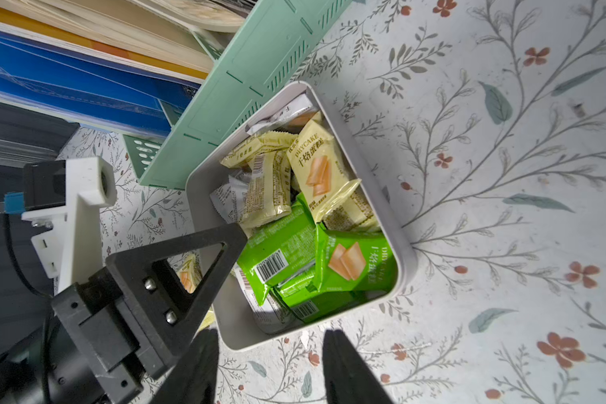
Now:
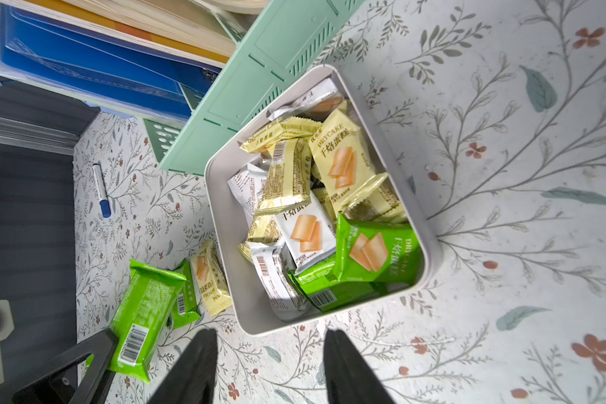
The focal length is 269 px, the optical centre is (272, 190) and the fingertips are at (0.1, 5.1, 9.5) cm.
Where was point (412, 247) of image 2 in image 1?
[388, 255]
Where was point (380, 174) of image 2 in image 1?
[354, 180]
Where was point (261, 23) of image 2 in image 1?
[238, 42]
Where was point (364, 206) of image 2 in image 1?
[341, 217]
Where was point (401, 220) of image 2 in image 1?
[376, 229]
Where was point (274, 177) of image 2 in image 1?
[255, 190]
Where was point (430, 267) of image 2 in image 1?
[404, 273]
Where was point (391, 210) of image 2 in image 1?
[366, 220]
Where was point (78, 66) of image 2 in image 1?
[54, 84]
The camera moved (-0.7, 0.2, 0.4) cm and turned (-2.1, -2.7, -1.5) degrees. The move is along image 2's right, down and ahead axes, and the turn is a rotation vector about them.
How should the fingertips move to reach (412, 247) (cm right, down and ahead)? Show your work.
Match in image 1: (388, 255)
Lens distortion: small
Without the rotation = (388, 255) rotated by (2.1, 2.7, 1.5) degrees = (401, 249)
Shift in x = 401 − 412 = -11 px
Pixels from centre = 401 − 272 = 129 px
Depth = (focal length × move right − pixels from centre × move ahead) / shift = (269 × (-0.7) − 129 × 0.4) / (-11) = (-188.3 − 51.6) / (-11) = -239.9 / (-11) = 21.8 cm
Right of the camera ≈ 11.4 cm
Down from the camera ≈ 4.4 cm
Offset = (right, down, depth) − fingertips = (11.4, 4.4, 21.8) − (0.1, 5.1, 9.5) = (11.3, -0.7, 12.3) cm
Between the fingers? no
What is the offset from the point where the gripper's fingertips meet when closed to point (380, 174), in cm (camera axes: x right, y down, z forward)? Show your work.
Match in image 1: (354, 180)
Lens distortion: small
Without the rotation = (354, 180) rotated by (2.1, 2.7, 1.5) degrees = (369, 172)
Shift in x = 369 − 380 = -11 px
Pixels from centre = 369 − 272 = 97 px
Depth = (focal length × move right − pixels from centre × move ahead) / shift = (269 × (-0.7) − 97 × 0.4) / (-11) = (-188.3 − 38.8) / (-11) = -227.1 / (-11) = 20.6 cm
Right of the camera = (x − centre x) × depth / focal length = (380 − 272) × 20.6 / 269 = 8.3 cm
Down from the camera = (y − centre y) × depth / focal length = (174 − 190) × 20.6 / 269 = -1.2 cm
Offset = (right, down, depth) − fingertips = (8.3, -1.2, 20.6) − (0.1, 5.1, 9.5) = (8.2, -6.3, 11.1) cm
Between the fingers? no
